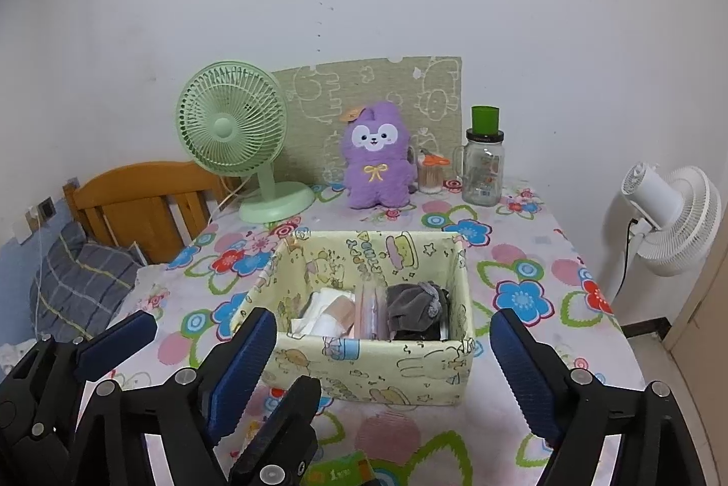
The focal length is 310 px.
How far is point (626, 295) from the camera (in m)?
0.864
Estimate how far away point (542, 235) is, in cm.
47.2
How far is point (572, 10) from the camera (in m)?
0.464
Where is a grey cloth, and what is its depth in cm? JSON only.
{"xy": [419, 305], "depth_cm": 26.9}
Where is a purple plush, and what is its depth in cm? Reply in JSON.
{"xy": [380, 175], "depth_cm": 57.5}
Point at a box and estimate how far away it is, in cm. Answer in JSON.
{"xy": [363, 371], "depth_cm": 22.1}
